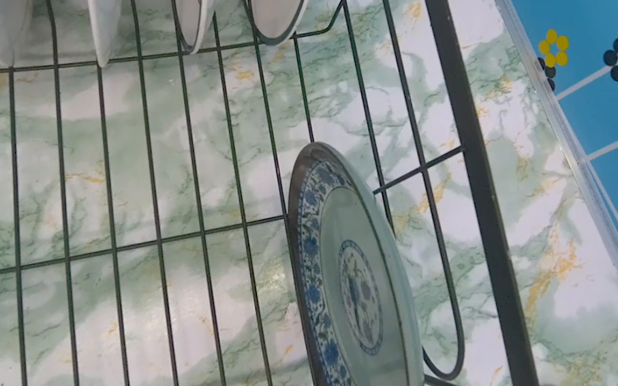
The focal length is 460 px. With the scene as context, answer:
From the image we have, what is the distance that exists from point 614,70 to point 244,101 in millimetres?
297

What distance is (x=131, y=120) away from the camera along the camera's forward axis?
12.06 inches

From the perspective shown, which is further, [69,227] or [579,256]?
[579,256]

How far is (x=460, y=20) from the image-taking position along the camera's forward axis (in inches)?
14.84

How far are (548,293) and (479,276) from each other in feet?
0.18

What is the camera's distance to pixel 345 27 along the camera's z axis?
1.161 ft

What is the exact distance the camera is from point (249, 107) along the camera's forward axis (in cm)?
32.5

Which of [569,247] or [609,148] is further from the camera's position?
[609,148]

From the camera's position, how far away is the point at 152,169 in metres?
0.30

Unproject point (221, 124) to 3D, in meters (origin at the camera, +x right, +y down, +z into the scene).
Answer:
(-0.061, -0.047, 0.319)

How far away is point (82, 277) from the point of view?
0.28m

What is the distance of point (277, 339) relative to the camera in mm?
303

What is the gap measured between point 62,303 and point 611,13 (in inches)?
17.38

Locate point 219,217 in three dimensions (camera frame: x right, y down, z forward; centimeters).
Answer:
(-6.0, 1.4, 30.8)

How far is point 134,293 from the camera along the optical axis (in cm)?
29.0

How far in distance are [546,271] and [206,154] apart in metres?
0.26

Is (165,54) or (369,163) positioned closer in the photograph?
(165,54)

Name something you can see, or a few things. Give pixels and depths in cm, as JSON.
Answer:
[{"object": "small blue-patterned plate", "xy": [360, 306], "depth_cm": 21.1}]
